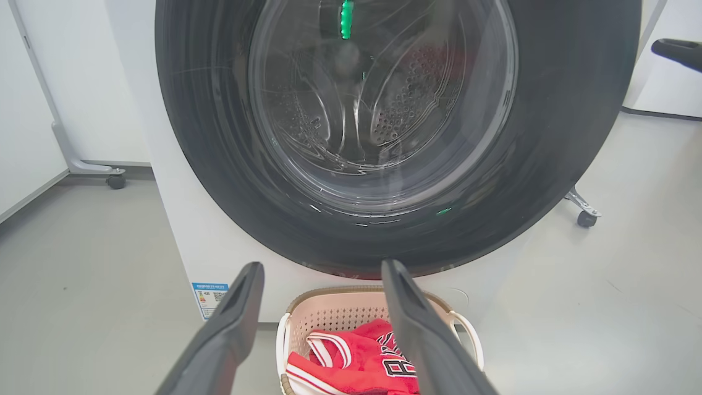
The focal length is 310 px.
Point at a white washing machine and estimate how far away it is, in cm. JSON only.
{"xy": [374, 128], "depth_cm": 42.3}
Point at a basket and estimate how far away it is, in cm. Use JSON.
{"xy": [335, 308], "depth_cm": 52.5}
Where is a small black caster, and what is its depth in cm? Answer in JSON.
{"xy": [115, 181], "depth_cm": 103.8}
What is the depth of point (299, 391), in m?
0.380
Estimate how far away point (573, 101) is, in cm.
30.2
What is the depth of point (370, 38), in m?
0.358
